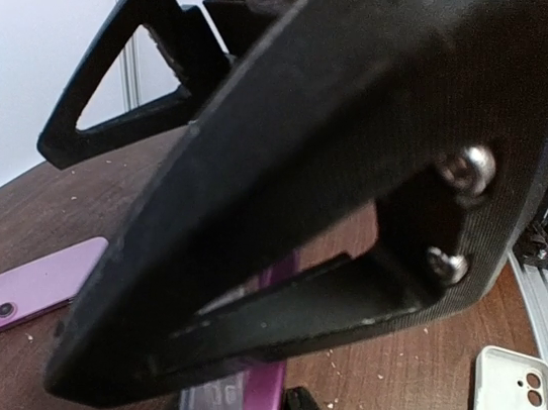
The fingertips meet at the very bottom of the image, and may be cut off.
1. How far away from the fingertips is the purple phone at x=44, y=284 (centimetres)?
approximately 24.9 cm
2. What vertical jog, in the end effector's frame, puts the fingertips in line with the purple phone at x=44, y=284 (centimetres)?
down by 7.2 cm
